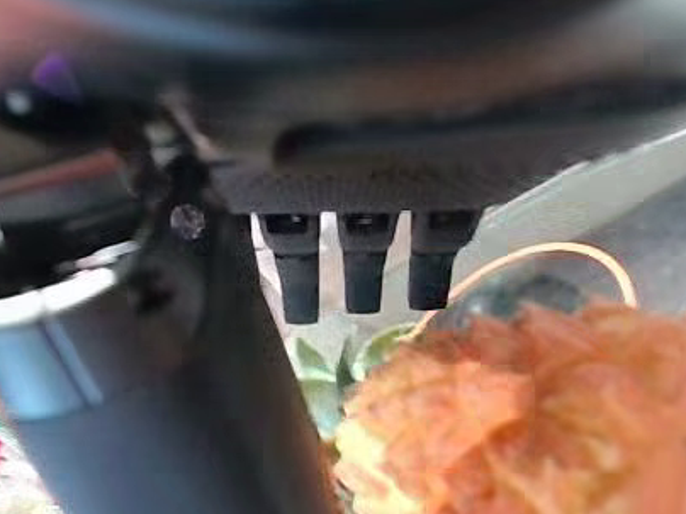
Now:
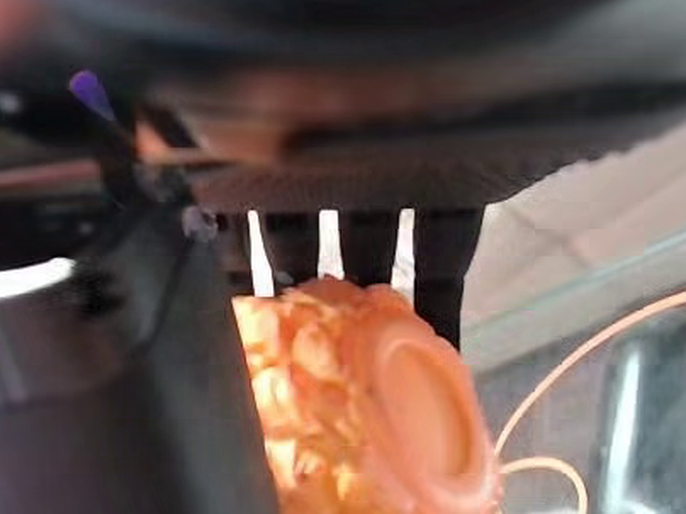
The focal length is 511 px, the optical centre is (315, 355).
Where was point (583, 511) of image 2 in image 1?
hidden
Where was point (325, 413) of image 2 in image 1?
hidden
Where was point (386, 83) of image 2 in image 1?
on the gripper
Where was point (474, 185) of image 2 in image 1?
on the gripper
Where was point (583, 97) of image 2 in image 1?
on the gripper
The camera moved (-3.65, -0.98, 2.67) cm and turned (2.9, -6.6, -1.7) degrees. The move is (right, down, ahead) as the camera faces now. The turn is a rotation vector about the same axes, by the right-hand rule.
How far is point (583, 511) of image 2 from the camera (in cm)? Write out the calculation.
Same point in image 1: hidden, so can't triangulate
Estimated depth ≈ 26.1 cm
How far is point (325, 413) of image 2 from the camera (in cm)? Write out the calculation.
Same point in image 1: hidden, so can't triangulate
Estimated depth ≈ 9.6 cm
